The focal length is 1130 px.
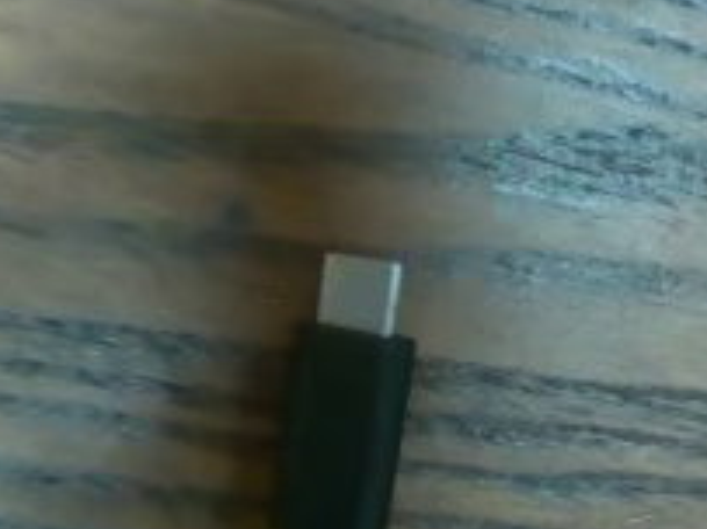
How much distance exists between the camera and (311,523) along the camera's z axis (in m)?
0.110

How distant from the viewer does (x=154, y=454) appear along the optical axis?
0.114m

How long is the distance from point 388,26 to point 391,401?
0.037 m

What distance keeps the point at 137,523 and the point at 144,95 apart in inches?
1.71

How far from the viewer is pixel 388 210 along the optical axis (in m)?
0.113

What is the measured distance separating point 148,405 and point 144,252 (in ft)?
0.051

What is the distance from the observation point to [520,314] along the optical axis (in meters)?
0.114

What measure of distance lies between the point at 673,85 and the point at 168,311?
5.5 cm

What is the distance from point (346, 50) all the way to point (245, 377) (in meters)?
0.034

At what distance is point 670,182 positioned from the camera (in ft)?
0.373

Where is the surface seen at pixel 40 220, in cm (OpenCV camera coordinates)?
(-3.2, -0.4, 11.3)

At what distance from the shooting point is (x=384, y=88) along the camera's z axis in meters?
0.113

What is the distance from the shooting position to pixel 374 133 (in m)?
0.113

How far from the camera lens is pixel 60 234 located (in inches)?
4.44

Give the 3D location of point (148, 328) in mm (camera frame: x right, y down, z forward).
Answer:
(-21, 6, 114)

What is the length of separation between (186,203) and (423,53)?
0.028 m

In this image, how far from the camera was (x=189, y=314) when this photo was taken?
0.114 meters

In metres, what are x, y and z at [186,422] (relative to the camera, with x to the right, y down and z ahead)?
(-0.017, 0.016, 0.114)
